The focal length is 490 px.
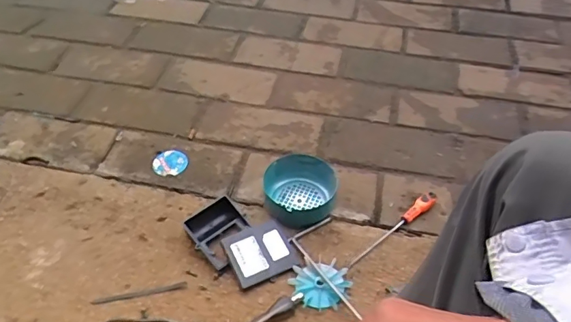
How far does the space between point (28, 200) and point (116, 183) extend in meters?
0.176

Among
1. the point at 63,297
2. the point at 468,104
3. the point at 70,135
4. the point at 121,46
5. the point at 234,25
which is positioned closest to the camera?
the point at 63,297

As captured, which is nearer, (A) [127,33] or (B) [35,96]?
(B) [35,96]

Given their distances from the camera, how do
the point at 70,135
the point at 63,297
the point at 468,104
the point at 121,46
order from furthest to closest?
the point at 121,46 > the point at 468,104 > the point at 70,135 > the point at 63,297

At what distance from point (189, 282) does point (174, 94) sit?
591 millimetres

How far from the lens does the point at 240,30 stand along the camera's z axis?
1.584 meters

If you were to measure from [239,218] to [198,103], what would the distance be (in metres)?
0.439

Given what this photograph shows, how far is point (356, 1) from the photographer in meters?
1.892

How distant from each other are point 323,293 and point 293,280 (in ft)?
0.193

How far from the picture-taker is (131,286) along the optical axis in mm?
880

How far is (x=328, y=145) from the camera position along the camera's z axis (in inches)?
44.32

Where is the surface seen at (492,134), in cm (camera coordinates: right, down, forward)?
(49.9, -6.3, 117.6)

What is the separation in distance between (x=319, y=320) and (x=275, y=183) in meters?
0.317

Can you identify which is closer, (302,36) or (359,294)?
(359,294)

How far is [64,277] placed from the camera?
89.0cm

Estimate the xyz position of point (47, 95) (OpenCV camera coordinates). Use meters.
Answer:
(-0.632, -0.174, 1.298)

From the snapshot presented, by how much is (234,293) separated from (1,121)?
76.8cm

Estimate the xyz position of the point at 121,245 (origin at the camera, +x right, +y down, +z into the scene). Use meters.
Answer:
(-0.317, 0.163, 0.947)

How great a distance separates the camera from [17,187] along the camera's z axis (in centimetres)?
104.7

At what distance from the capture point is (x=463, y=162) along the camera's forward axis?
110.2cm

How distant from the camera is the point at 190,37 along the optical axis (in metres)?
1.488

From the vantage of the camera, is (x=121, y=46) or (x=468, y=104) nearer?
(x=468, y=104)

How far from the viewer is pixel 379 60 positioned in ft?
4.749
